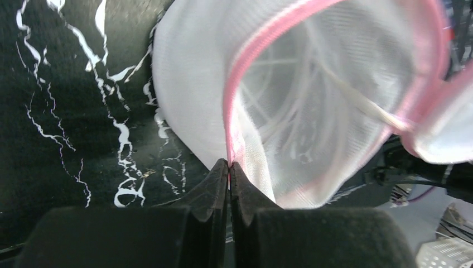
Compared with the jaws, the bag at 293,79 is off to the right.
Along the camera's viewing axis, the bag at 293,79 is 9 inches out.
